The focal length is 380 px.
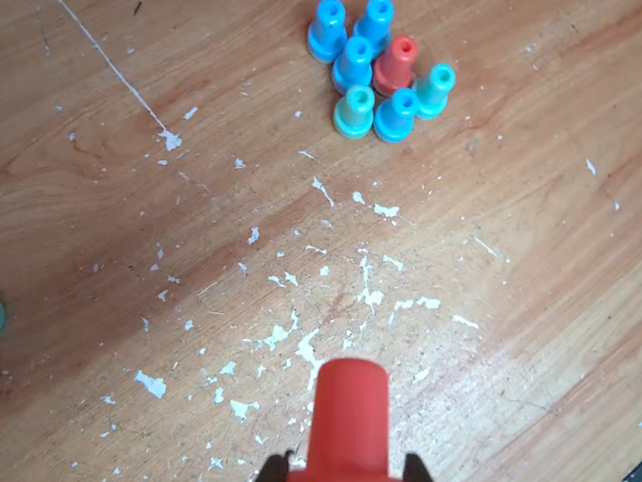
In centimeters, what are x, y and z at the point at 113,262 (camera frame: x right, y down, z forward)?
(-12.4, 1.3, 23.7)

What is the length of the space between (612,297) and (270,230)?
0.813 ft

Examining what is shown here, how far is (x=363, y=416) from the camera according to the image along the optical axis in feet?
0.27

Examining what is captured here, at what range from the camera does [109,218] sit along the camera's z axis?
24.0 cm

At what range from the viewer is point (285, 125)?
0.26 meters

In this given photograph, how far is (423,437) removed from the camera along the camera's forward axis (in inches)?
9.44

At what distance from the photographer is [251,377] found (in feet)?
0.77

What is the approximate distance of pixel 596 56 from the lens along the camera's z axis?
0.954 feet

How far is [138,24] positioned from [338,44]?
129 mm

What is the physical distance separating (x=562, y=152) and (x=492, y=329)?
0.14 meters

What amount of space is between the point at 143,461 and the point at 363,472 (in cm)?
19.8

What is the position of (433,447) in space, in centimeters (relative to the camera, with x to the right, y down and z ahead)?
(7.3, 12.5, 24.0)

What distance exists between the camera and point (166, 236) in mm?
242

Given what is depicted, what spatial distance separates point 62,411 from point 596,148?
39.2cm

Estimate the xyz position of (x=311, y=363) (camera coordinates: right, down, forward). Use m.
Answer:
(-0.005, 0.073, 0.240)

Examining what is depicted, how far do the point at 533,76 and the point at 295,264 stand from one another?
220 mm

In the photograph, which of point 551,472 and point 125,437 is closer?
point 125,437

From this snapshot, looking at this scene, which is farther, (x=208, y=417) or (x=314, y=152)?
(x=314, y=152)

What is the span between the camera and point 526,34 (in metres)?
0.29

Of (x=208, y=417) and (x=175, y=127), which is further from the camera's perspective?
(x=175, y=127)

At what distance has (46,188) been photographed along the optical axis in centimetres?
23.9
